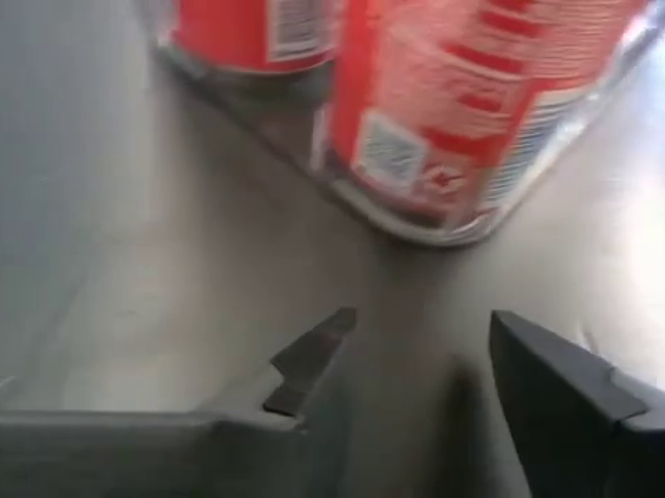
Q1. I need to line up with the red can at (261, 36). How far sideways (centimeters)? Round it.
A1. The sideways correction needed to align the end effector with the red can at (261, 36) is 5 cm to the left.

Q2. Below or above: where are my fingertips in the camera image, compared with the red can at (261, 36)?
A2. The fingertips appear below the red can at (261, 36) in the camera image.

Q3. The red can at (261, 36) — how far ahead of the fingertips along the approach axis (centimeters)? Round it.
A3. The fingertips would draw level with the red can at (261, 36) after a forward move of 5 cm.

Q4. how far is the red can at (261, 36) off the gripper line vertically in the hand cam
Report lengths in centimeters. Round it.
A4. The vertical component of the red can at (261, 36)'s offset from the gripper axis, in the wrist image, is 7 cm up.

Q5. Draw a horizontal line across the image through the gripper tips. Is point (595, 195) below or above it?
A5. Point (595, 195) appears above the gripper tips in the image.

